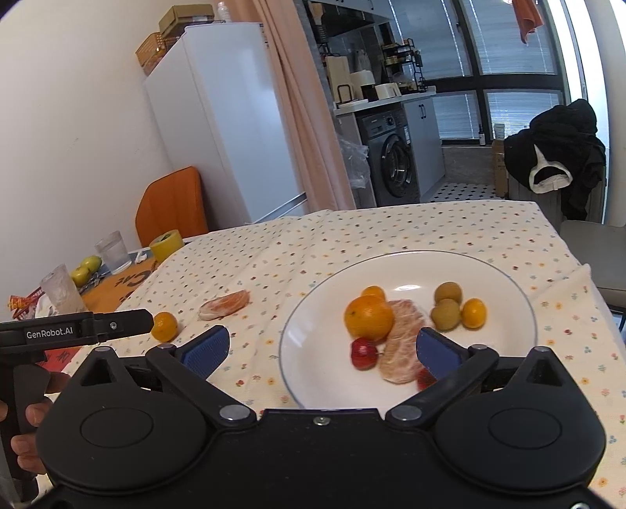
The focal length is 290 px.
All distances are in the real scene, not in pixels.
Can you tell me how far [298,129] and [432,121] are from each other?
5.374ft

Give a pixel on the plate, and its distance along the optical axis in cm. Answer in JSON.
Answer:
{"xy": [517, 298], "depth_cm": 20.0}

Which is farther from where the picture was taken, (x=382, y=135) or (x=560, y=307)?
(x=382, y=135)

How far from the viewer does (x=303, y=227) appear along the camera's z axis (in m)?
0.53

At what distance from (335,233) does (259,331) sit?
222mm

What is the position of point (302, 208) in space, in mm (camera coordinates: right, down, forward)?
(-87, -228, 1313)

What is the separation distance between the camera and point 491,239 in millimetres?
336

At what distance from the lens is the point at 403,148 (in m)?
1.89

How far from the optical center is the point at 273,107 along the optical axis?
1106mm

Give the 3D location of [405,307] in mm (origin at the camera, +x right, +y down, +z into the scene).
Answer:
(75, 43, 251)

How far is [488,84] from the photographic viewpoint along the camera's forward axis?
6.179ft

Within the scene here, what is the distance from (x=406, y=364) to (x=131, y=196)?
145.4 cm

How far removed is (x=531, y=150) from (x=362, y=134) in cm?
96.5

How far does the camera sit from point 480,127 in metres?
2.17

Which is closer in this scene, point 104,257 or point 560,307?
point 560,307

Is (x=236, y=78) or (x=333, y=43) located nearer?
(x=236, y=78)

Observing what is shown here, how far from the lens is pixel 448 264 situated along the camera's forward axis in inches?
10.65

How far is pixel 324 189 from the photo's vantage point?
51.98 inches
